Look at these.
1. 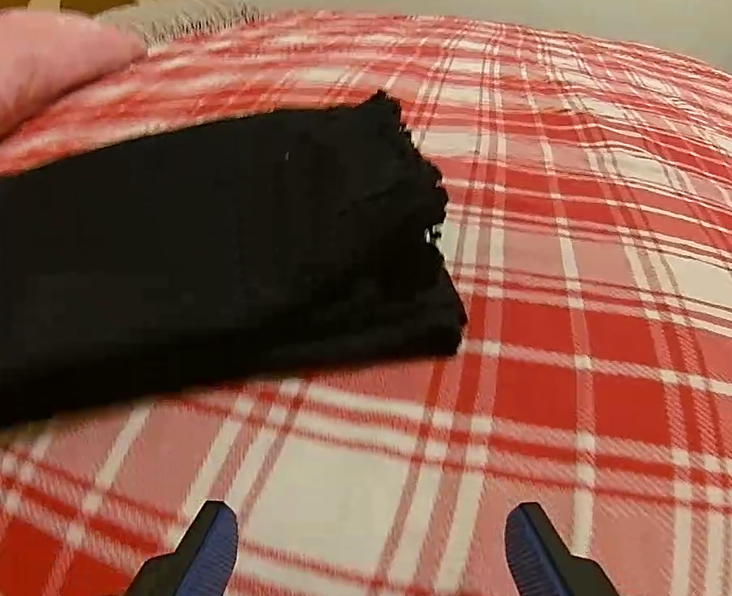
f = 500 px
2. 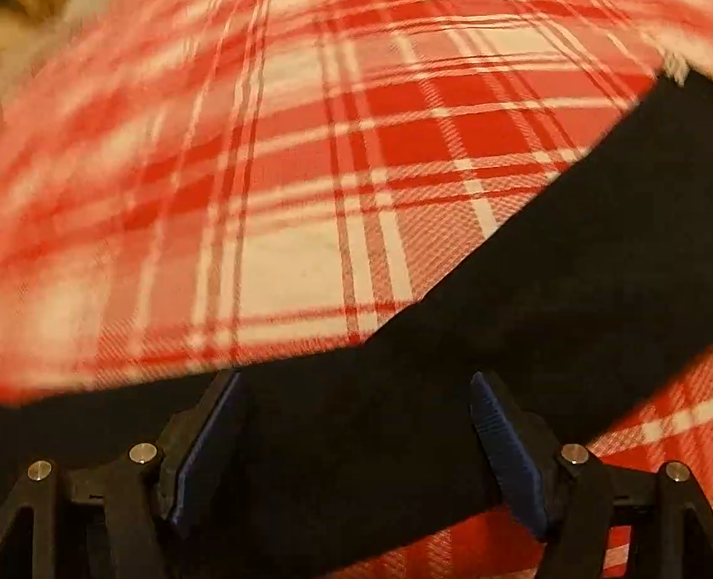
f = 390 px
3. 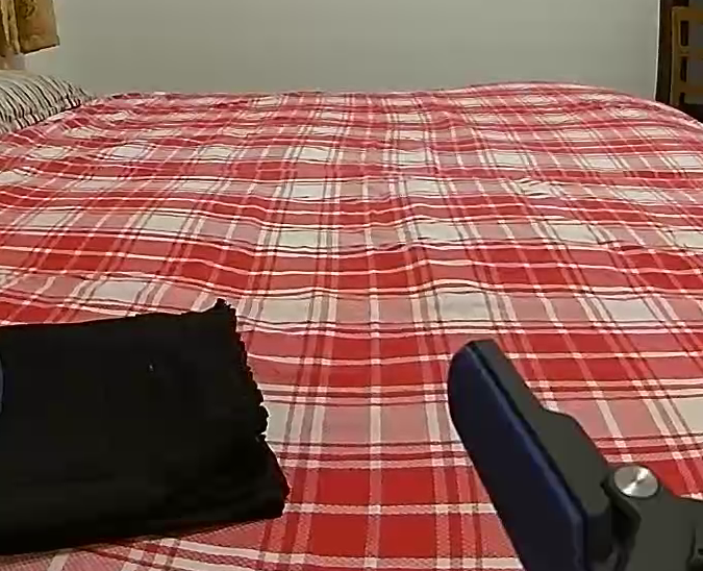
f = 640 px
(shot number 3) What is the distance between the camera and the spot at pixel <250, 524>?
It's about 35.5cm away.

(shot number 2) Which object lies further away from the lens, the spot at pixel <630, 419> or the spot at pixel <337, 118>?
The spot at pixel <337, 118> is the farther one.

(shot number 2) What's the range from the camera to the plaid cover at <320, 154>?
I'd say 18.6cm.

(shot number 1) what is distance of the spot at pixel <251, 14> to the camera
I'd say 122.6cm.

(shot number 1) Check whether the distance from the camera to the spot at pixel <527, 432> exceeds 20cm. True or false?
False.

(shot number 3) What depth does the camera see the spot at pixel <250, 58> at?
235.1cm from the camera.

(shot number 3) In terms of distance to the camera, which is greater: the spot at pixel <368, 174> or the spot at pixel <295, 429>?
It's the spot at pixel <368, 174>.

